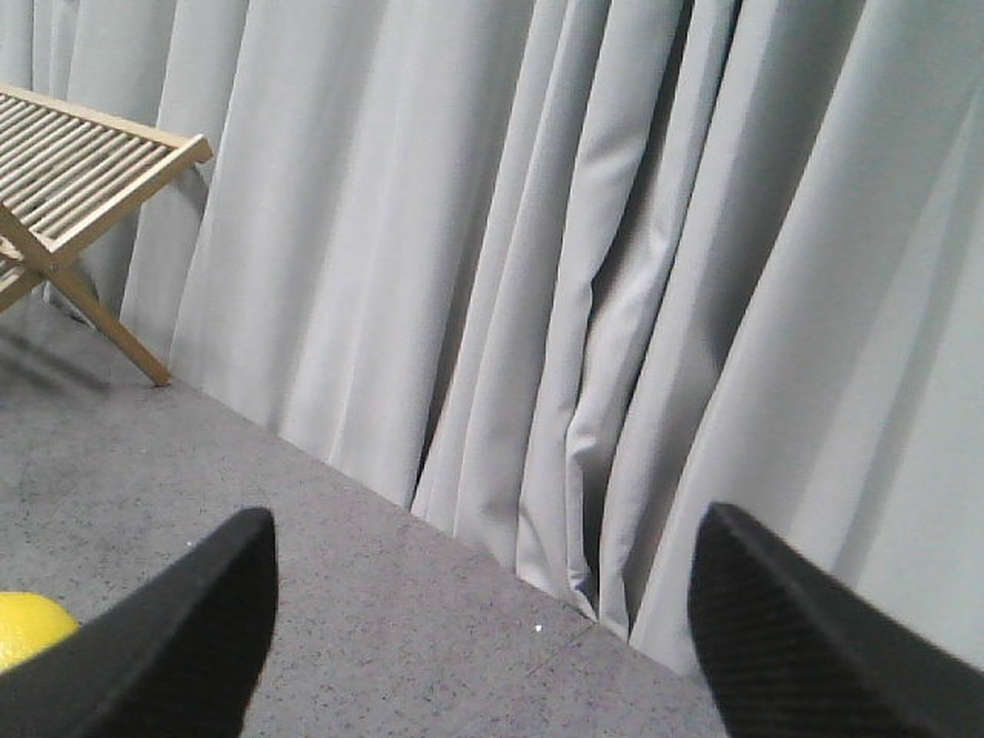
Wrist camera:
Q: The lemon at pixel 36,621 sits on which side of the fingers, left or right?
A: left
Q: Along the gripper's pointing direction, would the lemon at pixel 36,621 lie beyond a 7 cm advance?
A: Yes.
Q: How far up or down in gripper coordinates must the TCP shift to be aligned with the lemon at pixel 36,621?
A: Down: 15.2 cm.
